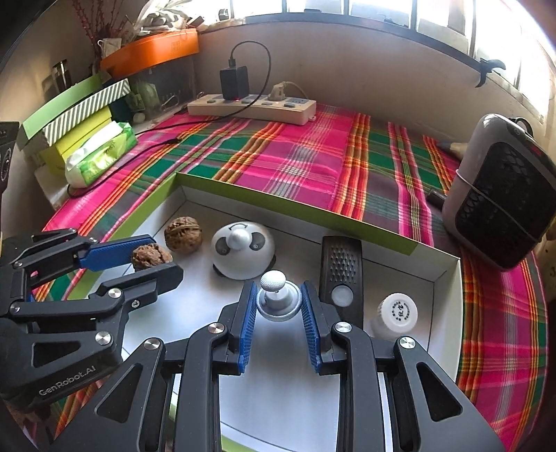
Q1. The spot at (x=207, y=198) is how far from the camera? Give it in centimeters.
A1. 17.8 centimeters

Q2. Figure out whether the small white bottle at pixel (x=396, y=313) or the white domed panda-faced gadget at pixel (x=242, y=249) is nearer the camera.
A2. The small white bottle

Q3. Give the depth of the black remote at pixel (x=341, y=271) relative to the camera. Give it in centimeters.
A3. 12.1 centimeters

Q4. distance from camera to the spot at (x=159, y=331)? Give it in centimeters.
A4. 11.8 centimeters

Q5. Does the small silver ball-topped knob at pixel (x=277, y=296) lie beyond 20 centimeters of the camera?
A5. No

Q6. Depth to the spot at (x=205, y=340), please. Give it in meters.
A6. 0.070 meters

